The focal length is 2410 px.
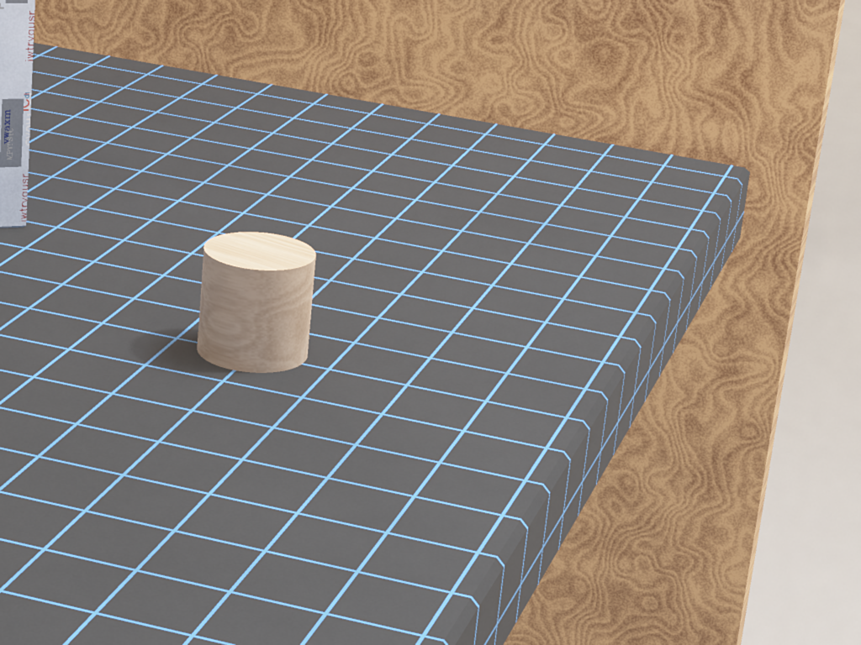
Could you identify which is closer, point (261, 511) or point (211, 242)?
point (261, 511)

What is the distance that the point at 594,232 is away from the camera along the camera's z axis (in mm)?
802

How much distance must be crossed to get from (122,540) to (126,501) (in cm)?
2.1

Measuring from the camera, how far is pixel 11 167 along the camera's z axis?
74.2 cm

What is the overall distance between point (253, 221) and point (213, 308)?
0.407 ft

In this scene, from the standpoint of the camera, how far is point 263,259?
657 mm

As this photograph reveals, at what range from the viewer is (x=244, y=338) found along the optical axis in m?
0.656

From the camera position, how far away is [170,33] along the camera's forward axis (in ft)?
3.566

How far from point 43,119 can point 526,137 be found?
17.8 cm

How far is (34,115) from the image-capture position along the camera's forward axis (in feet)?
2.834

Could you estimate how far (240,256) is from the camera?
2.155 ft

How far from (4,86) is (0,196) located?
3.5 cm

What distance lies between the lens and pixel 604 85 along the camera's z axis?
103.7 cm

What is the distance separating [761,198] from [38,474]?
51.4 centimetres

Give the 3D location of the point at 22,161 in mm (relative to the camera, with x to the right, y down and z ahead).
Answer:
(-126, -50, 742)

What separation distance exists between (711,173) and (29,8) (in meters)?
0.273

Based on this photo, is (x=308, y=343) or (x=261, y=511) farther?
(x=308, y=343)

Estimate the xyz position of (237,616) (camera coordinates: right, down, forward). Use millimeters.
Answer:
(-42, 64, 528)

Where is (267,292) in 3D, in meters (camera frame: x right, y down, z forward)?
(-0.044, -0.008, 0.651)

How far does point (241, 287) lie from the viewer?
2.135 feet
